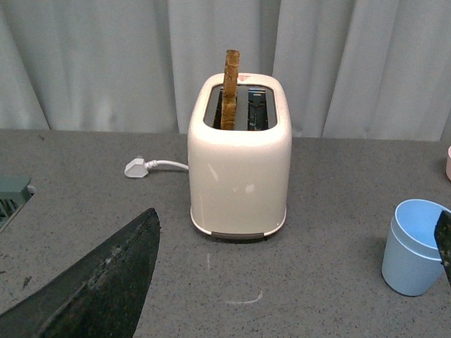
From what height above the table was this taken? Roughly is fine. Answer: 35 cm
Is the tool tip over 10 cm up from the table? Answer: Yes
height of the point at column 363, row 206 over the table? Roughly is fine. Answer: 0 cm
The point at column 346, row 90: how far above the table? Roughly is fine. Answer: 11 cm
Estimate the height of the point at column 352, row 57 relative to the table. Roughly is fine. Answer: 18 cm
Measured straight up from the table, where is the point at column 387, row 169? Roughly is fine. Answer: 0 cm
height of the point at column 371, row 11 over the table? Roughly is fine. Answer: 26 cm
